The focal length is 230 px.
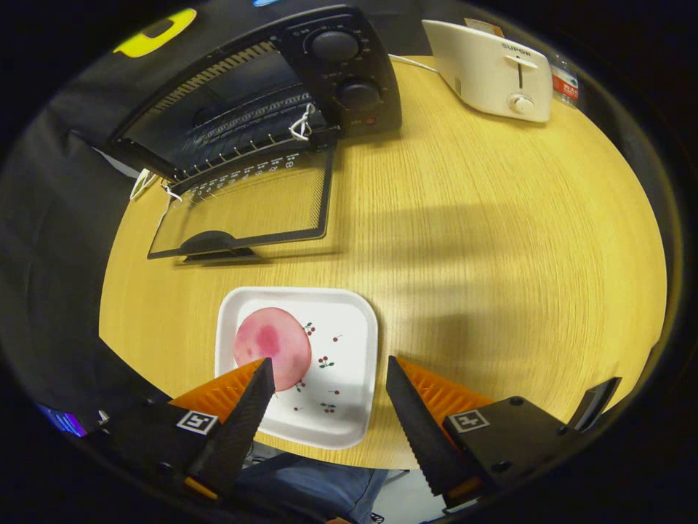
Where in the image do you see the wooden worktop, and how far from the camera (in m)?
(480,239), 0.173 m

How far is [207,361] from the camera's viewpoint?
202 millimetres

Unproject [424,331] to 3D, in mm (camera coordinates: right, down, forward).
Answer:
(58, 60, 166)

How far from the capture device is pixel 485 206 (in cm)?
17.8

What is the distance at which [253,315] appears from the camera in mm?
199

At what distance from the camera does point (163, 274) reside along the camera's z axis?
0.871ft

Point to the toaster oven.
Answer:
(270, 87)

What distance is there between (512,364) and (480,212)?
0.150 meters

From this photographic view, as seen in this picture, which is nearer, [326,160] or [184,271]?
[326,160]

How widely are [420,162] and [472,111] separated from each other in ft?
0.468

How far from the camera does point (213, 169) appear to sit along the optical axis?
9.08 inches

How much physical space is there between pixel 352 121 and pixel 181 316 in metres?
0.328

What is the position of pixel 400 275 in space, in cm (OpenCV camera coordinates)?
(4.1, 1.2, 18.5)

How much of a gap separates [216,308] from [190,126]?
0.332m

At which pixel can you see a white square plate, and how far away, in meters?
(346,342), 0.173 meters

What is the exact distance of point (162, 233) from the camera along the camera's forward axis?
22.7cm

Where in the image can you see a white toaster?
(492, 69)

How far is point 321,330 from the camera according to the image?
181mm

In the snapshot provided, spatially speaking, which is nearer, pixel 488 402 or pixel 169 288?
pixel 488 402

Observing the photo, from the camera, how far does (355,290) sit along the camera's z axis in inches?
7.48

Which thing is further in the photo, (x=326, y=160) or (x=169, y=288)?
(x=169, y=288)
